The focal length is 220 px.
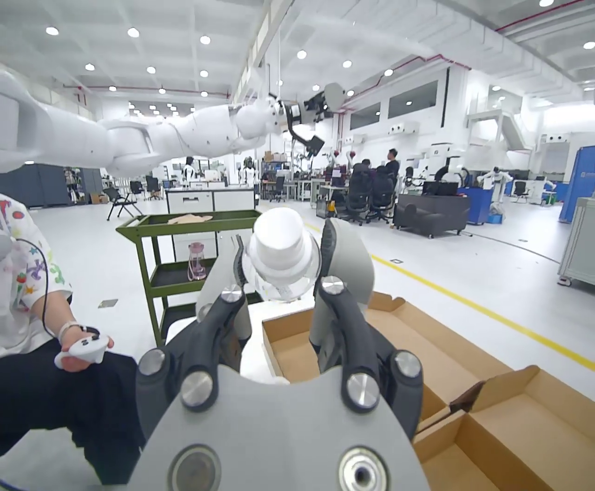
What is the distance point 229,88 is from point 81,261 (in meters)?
5.99

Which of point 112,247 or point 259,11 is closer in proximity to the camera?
point 112,247

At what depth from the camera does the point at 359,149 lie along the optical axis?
6.12 meters

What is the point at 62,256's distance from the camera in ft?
8.34

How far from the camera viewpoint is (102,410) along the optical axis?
43.7cm

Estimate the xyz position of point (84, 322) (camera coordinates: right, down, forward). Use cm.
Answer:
(-145.6, 60.6, 148.3)

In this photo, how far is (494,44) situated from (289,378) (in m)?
4.97

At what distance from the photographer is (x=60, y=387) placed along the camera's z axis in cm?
39.7

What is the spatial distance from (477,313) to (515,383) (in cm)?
156.1

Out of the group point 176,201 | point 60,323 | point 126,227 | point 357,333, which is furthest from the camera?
point 176,201

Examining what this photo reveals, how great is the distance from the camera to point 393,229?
12.581 feet

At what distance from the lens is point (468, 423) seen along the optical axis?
0.29 metres

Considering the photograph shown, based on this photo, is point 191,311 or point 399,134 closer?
point 191,311

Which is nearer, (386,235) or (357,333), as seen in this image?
(357,333)

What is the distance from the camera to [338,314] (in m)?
0.08

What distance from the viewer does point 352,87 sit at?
233.39 inches

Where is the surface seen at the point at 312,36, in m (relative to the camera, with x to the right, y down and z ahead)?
(0.397, -3.687, 3.911)

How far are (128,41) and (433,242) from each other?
6.59 m

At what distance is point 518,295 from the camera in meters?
1.72

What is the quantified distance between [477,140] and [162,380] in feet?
20.34

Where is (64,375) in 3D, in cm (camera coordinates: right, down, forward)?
(-45.9, 28.2, 40.9)

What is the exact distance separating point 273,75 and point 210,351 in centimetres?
566.0

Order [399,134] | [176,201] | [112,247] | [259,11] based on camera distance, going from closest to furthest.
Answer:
[176,201] < [112,247] < [259,11] < [399,134]
